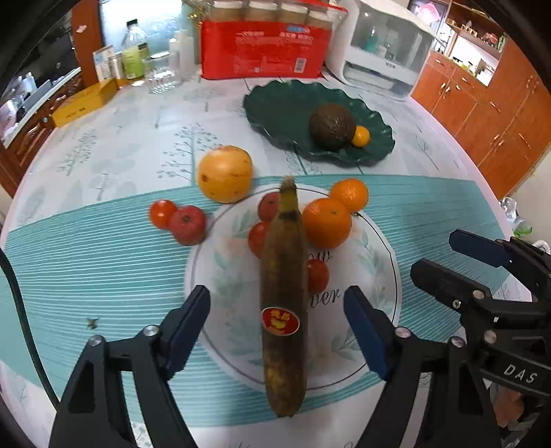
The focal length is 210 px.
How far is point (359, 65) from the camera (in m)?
0.36
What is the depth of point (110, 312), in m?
0.14
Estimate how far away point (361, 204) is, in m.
0.19
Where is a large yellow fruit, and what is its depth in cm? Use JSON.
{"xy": [225, 174], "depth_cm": 16.8}
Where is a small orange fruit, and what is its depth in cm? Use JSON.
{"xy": [361, 136], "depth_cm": 25.6}
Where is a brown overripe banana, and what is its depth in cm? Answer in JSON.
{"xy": [283, 303], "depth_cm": 12.9}
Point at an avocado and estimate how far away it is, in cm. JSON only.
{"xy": [332, 125], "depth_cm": 22.0}
